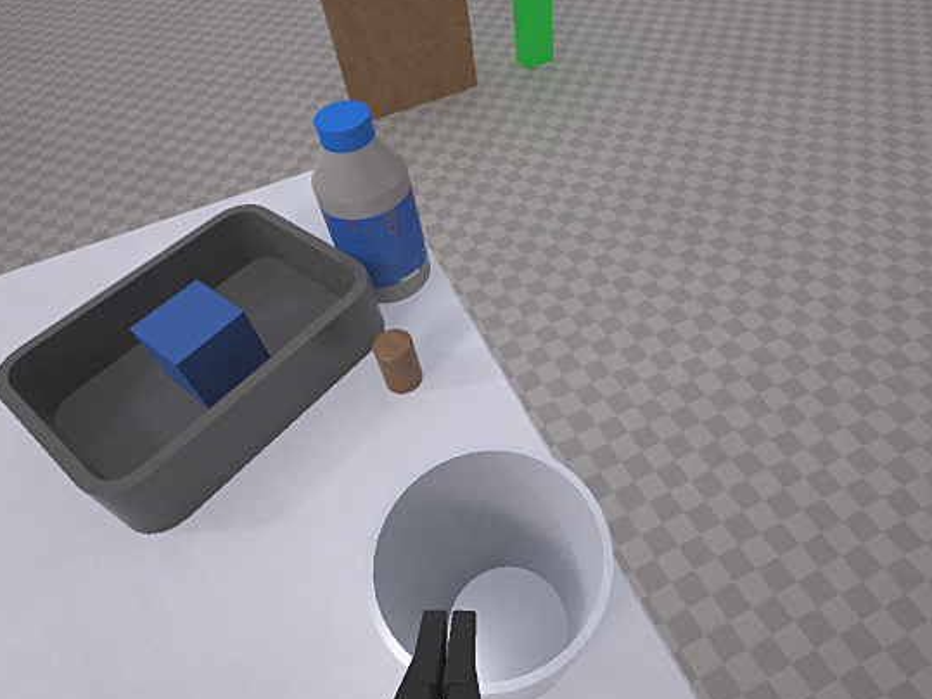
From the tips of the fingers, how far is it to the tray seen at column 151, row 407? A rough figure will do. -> 30 centimeters in a straight line.
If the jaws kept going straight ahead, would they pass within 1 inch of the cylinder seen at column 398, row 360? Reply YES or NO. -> NO
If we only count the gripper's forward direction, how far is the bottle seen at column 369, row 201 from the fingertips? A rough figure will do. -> It's 22 centimeters.
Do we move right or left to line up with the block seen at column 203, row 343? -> Left, judging by the image.
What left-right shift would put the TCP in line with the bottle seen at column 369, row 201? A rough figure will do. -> Should be 6 centimeters to the left.
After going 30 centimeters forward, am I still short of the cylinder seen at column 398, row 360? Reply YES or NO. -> NO
